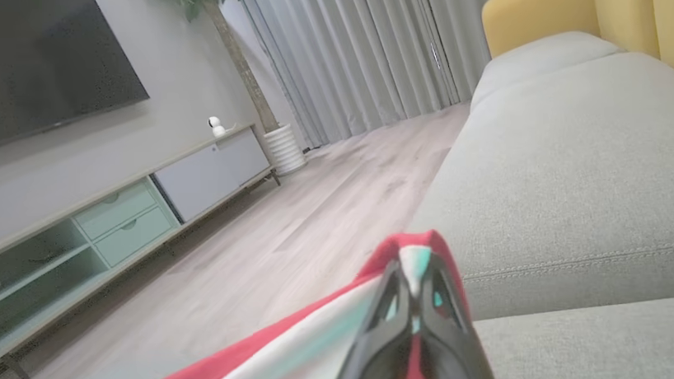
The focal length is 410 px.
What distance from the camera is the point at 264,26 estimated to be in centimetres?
403.2

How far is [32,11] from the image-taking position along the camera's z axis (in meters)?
2.389

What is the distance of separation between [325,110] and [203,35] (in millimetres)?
1153

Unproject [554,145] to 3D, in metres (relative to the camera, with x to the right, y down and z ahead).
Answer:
(0.355, -0.076, 0.631)

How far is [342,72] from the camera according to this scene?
152.27 inches

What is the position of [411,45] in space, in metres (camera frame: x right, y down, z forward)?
(0.632, -1.205, 3.503)

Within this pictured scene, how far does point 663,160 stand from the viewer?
0.451m

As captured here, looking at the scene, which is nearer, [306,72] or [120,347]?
[120,347]

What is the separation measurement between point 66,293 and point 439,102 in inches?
114.68

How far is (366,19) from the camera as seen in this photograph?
359.5 centimetres

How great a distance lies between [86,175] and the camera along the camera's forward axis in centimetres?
245.7

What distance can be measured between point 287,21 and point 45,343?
3.039m

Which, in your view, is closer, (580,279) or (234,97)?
(580,279)

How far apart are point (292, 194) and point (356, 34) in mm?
1695

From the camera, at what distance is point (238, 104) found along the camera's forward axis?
365.3 cm

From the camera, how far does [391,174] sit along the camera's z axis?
227.4cm

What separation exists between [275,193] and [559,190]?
2.645m

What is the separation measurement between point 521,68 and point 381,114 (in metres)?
2.332

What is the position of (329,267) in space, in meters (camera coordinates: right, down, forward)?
(-0.028, 0.283, 1.483)

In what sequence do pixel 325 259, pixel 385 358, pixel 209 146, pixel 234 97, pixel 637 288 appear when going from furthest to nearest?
pixel 234 97 → pixel 209 146 → pixel 325 259 → pixel 637 288 → pixel 385 358

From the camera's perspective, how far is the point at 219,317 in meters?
1.499

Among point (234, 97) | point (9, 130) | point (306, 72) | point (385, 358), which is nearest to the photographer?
point (385, 358)

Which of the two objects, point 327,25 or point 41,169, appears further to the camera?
point 327,25
